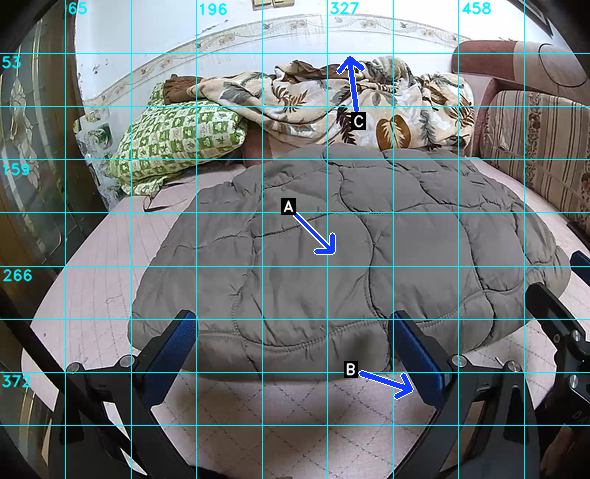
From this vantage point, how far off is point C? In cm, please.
69.1
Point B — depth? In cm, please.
15.1
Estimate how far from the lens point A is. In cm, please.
17.1
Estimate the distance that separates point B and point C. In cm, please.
106.7
